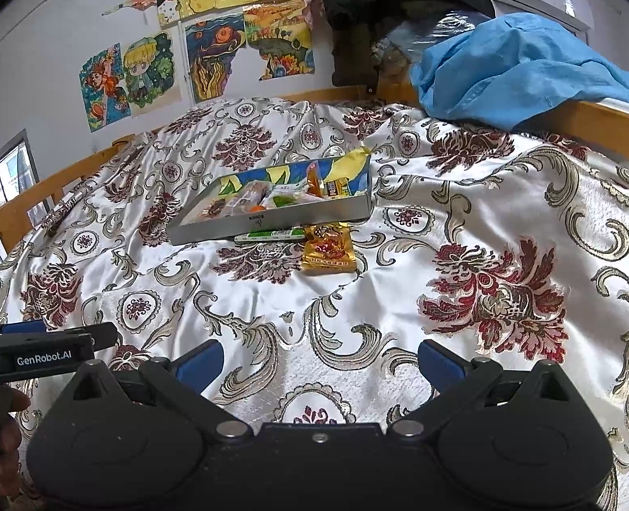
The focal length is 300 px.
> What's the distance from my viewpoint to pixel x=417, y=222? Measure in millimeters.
The depth is 382 millimeters.
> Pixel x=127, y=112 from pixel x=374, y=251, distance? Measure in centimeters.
My estimate is 134.6 centimeters.
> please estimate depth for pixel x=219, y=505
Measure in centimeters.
It's 3.4 centimeters away.
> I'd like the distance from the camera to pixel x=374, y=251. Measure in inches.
Close to 14.2 inches.
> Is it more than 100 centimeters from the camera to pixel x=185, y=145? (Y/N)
N
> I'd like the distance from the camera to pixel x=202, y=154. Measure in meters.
It's 0.739 meters away.
